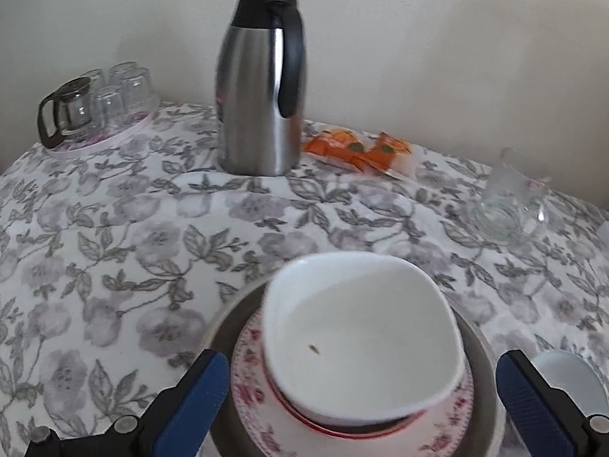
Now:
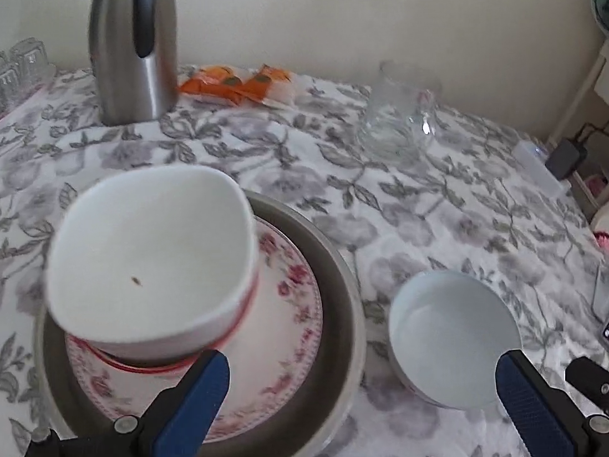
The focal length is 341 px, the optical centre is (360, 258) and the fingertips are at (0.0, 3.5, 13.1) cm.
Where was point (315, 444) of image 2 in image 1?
out of view
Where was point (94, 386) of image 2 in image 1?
[264, 442]
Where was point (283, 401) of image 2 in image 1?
out of view
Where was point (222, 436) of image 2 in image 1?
out of view
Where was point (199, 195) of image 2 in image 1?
[396, 286]
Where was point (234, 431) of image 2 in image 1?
out of view
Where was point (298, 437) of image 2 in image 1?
out of view
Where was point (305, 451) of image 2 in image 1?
out of view
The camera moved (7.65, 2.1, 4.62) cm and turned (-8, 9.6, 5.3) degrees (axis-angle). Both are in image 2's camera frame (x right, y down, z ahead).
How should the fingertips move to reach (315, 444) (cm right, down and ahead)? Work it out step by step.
In image 1: out of view, so can't triangulate
Estimated depth ~ 16.3 cm
Right of the camera ~ -2.4 cm
Down from the camera ~ 10.0 cm
From the fingertips = (right, down, depth) - fingertips = (-2.4, 10.0, 16.3) - (0.0, 3.5, 13.1) = (-2.4, 6.5, 3.2) cm
Between the fingers? no
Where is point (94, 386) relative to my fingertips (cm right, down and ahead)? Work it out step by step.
In image 1: (264, 442)
Lens distortion: too large to triangulate
Estimated depth ~ 14.8 cm
Right of the camera ~ -16.1 cm
Down from the camera ~ 7.7 cm
From the fingertips = (right, down, depth) - fingertips = (-16.1, 7.7, 14.8) - (0.0, 3.5, 13.1) = (-16.1, 4.2, 1.7) cm
Between the fingers? no
